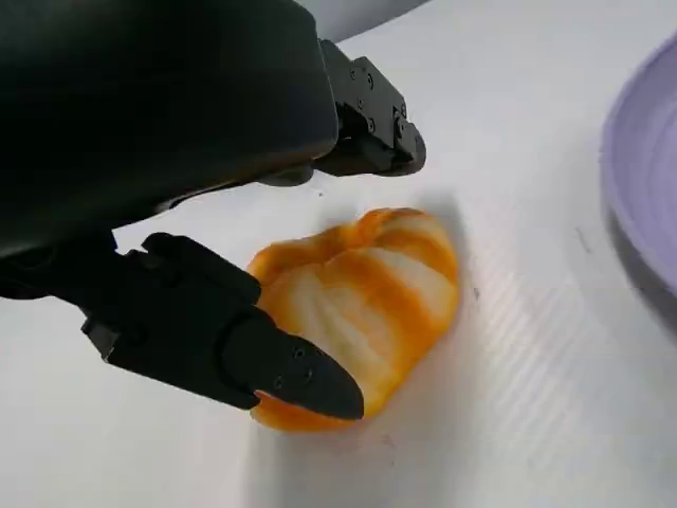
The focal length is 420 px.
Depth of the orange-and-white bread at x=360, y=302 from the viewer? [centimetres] 14.8
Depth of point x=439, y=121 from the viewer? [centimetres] 25.5
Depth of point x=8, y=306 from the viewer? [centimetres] 44.1
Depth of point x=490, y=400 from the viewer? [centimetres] 14.7
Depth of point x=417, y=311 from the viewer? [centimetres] 15.1
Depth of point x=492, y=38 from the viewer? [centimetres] 28.1
